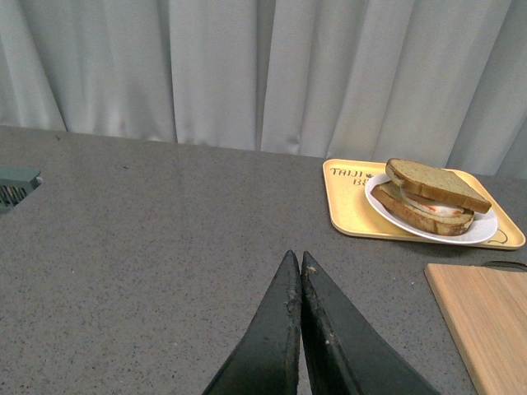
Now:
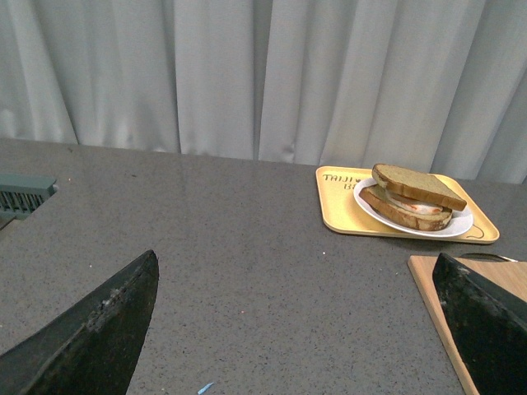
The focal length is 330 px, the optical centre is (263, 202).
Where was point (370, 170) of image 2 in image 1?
[382, 165]
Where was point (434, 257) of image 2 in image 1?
[454, 266]
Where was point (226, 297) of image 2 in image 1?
[223, 310]
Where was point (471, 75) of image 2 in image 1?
[498, 60]
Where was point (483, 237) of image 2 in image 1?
[507, 242]
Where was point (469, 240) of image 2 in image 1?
[492, 246]
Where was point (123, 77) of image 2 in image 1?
[114, 59]
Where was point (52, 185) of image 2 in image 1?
[35, 177]
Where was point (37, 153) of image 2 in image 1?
[22, 141]
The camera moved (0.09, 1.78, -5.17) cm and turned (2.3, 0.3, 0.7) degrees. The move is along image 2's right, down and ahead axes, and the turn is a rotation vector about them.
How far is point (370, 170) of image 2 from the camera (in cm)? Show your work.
Match in image 1: (382, 165)
Lens distortion: small
Without the rotation = (382, 165) rotated by (-2.3, -0.3, -0.7) degrees = (379, 177)
Shift in x = 379 - 370 = 9 px, too small to triangulate
Depth by eye ≈ 72.1 cm
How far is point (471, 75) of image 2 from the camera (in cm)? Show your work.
Match in image 1: (498, 60)
Lens distortion: small
Without the rotation = (498, 60) rotated by (-2.3, -0.3, -0.7) degrees = (490, 73)
Shift in x = 490 - 471 = 19 px
Pixels from centre = 490 - 263 = 227 px
Depth = (focal length · move right - pixels from centre · move ahead) / shift = (330 · 0.09 - 227 · (-5.17)) / 19 = (29.7 - (-1173.59)) / 19 = 1203.29 / 19 = 63.3 cm
